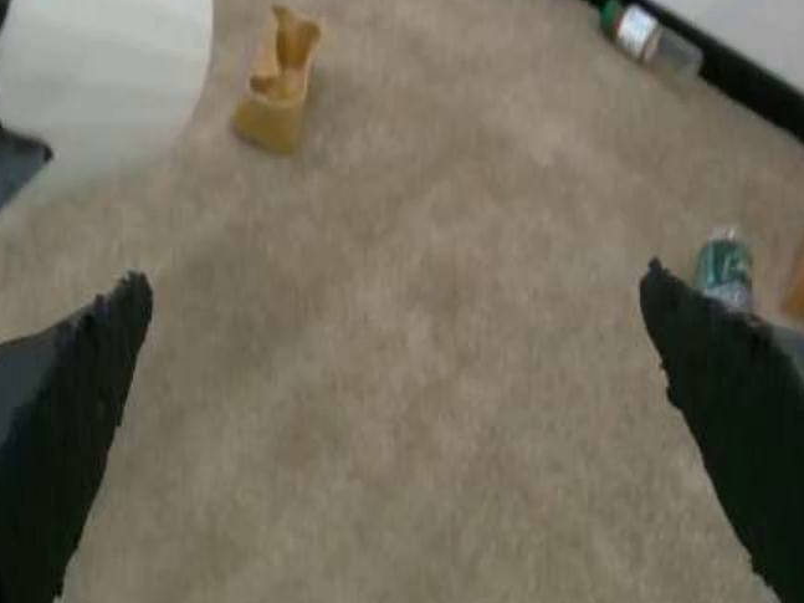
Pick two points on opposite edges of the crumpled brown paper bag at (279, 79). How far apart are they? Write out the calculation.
Actual size ≈ 7.4 cm
Opposite edges: (252, 70), (308, 89)
Size in the image = √((308 − 252)² + (89 − 70)²) = 59 px
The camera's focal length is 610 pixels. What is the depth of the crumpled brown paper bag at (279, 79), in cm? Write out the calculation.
Depth = focal length × actual size / size in the image = 610 × 7.4 / 59 = 76.5 cm
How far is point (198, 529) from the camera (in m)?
0.537
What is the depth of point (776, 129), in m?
0.954
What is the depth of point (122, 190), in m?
0.725
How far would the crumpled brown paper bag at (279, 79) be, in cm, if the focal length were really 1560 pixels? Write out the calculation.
Depth = focal length × actual size / size in the image = 1560 × 7.4 / 59 = 195.7 cm
